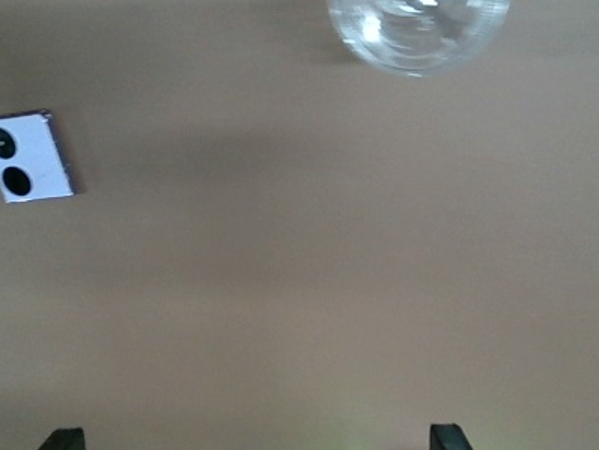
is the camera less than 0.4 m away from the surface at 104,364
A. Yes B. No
B
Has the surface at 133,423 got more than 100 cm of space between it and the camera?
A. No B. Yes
A
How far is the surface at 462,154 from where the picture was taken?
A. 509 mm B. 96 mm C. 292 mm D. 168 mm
A
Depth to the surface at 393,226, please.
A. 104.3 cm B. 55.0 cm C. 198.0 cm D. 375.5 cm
B
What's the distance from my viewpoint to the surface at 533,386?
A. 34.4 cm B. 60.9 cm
B
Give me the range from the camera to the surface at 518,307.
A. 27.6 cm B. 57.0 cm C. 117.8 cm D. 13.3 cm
B
